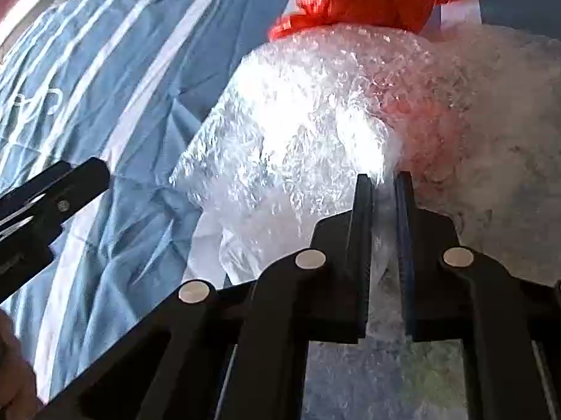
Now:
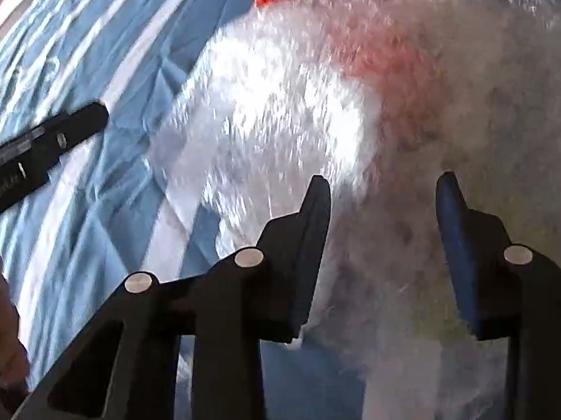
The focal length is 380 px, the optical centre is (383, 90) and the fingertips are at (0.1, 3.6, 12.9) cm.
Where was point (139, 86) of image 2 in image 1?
[147, 133]
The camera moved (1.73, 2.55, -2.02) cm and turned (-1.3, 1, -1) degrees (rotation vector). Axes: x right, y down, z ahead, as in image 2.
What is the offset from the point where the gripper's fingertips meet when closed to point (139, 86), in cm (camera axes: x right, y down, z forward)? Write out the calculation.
In image 1: (147, 133)
Lens distortion: too large to triangulate
Depth ~ 26.5 cm
Right of the camera ~ -20.1 cm
Down from the camera ~ -0.3 cm
From the fingertips = (right, down, depth) - fingertips = (-20.1, -0.3, 26.5) - (0.1, 3.6, 12.9) = (-20.2, -3.9, 13.6) cm
Is that point where the fingertips would close? no
